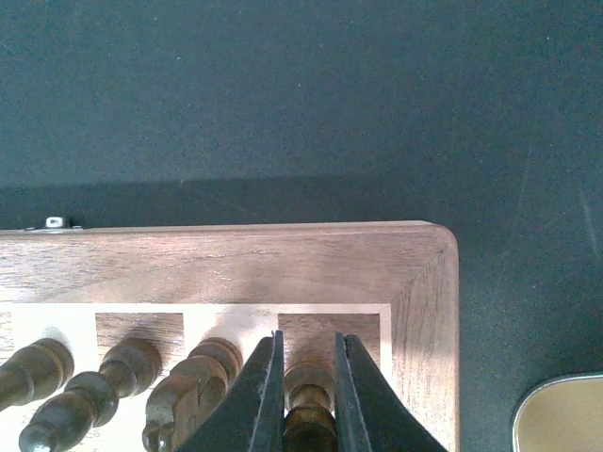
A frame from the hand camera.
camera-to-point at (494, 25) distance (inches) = 5
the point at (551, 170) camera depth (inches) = 5
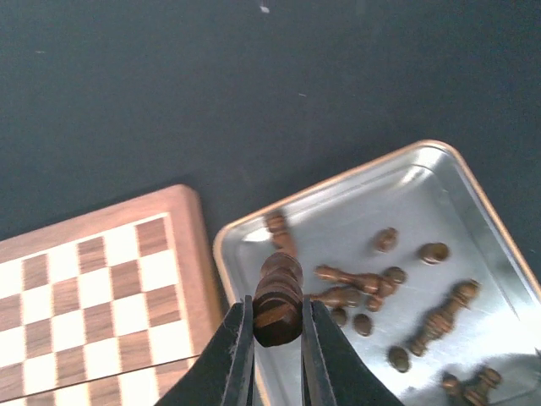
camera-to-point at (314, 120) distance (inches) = 12
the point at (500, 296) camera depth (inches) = 9
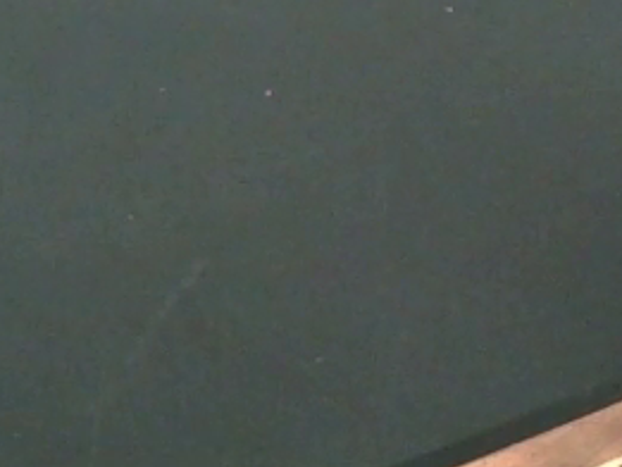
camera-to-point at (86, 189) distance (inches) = 18
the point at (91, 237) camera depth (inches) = 17
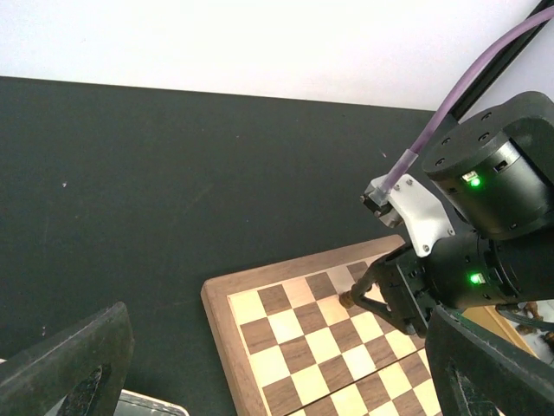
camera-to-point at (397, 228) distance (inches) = 21
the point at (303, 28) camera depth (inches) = 22
